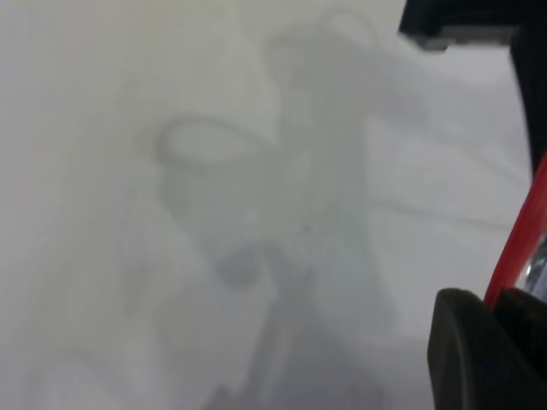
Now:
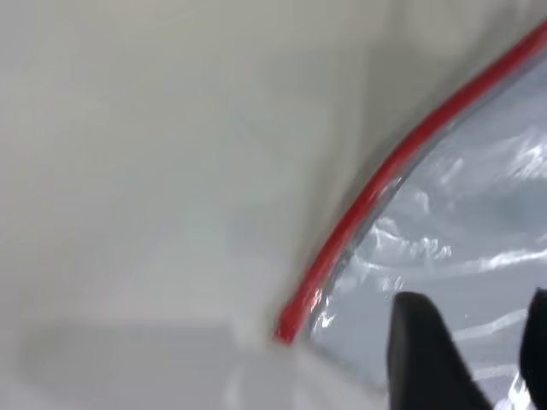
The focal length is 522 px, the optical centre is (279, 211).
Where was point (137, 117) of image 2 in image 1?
out of view
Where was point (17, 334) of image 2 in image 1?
out of view
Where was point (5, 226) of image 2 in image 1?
out of view
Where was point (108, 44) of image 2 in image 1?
out of view
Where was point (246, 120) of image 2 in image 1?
out of view
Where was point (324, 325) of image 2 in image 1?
out of view
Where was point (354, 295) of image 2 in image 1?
out of view
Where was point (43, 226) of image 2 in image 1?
out of view
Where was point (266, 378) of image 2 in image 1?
out of view
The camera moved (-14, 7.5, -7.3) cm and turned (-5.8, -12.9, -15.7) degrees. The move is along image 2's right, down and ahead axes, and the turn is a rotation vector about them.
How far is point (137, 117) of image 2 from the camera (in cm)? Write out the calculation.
Match in image 1: out of view, so can't triangulate
Depth by eye ~ 28.1 cm
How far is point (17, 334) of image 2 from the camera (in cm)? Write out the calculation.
Match in image 1: out of view, so can't triangulate
Depth by eye ~ 24.8 cm
